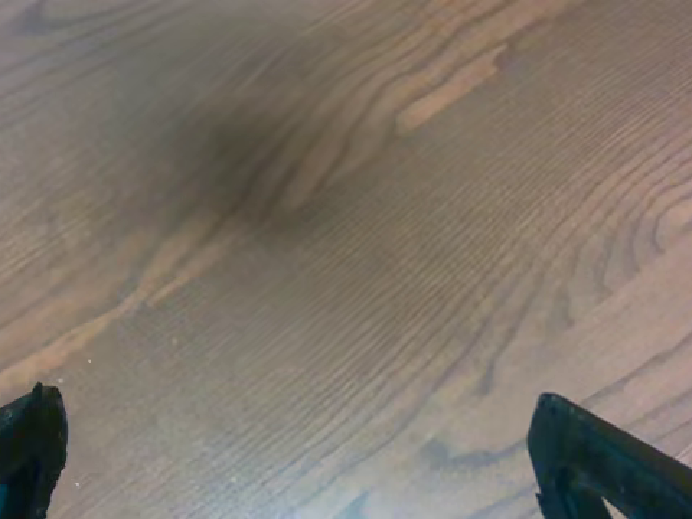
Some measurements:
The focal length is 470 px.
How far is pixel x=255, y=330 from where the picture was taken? 12.4in
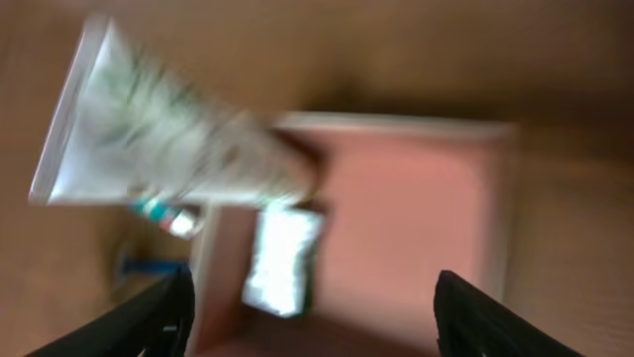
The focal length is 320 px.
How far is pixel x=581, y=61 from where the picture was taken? 9.4in
